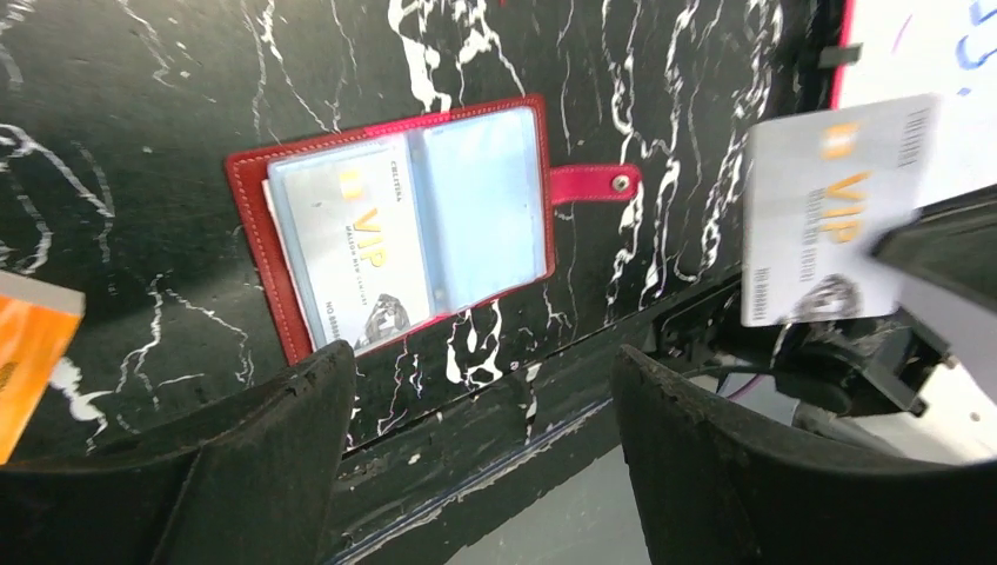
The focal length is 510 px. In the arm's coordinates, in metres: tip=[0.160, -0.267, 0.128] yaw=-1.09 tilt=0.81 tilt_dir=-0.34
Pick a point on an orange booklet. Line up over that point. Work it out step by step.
Orange booklet: at (39, 305)
Where the gripper would land: (345, 264)
Error right in the image ≈ -0.102 m
Error up in the image ≈ 0.009 m, after correcting for the viewing angle (in raw pixels, the point is below the landing spot)
Image right, in the arm's axes = (cos(yaw), sin(yaw)) = (cos(-1.09), sin(-1.09)) = (0.462, -0.887)
Image up, in the arm's axes = (-sin(yaw), cos(yaw)) = (0.887, 0.462)
Move = error right × image right + error up × image up = -0.102 × (0.462, -0.887) + 0.009 × (0.887, 0.462) = (-0.039, 0.095) m
Target = tip + move = (0.160, -0.267) + (-0.039, 0.095) = (0.121, -0.172) m
Length of the move = √((-0.039)² + 0.095²) = 0.103 m
Lined up before moving (within 0.02 m)? 0.103 ≥ 0.02, so no
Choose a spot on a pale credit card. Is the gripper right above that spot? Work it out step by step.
Pale credit card: at (840, 159)
Where the gripper would land: (345, 264)
Error right in the image ≈ 0.118 m
Error up in the image ≈ 0.050 m
Image right, in the arm's axes = (cos(yaw), sin(yaw)) = (cos(-1.09), sin(-1.09)) = (0.462, -0.887)
Image up, in the arm's axes = (-sin(yaw), cos(yaw)) = (0.887, 0.462)
Move = error right × image right + error up × image up = 0.118 × (0.462, -0.887) + 0.050 × (0.887, 0.462) = (0.099, -0.082) m
Target = tip + move = (0.160, -0.267) + (0.099, -0.082) = (0.259, -0.349) m
Length of the move = √(0.099² + (-0.082)²) = 0.129 m
Lined up (within 0.02 m)? 0.129 ≥ 0.02, so no
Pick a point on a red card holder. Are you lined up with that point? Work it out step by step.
Red card holder: at (580, 183)
Where the gripper would land: (345, 264)
Error right in the image ≈ 0.146 m
Error up in the image ≈ 0.022 m
Image right, in the arm's axes = (cos(yaw), sin(yaw)) = (cos(-1.09), sin(-1.09)) = (0.462, -0.887)
Image up, in the arm's axes = (-sin(yaw), cos(yaw)) = (0.887, 0.462)
Move = error right × image right + error up × image up = 0.146 × (0.462, -0.887) + 0.022 × (0.887, 0.462) = (0.087, -0.119) m
Target = tip + move = (0.160, -0.267) + (0.087, -0.119) = (0.247, -0.386) m
Length of the move = √(0.087² + (-0.119)²) = 0.147 m
Lined up (within 0.02 m)? 0.147 ≥ 0.02, so no
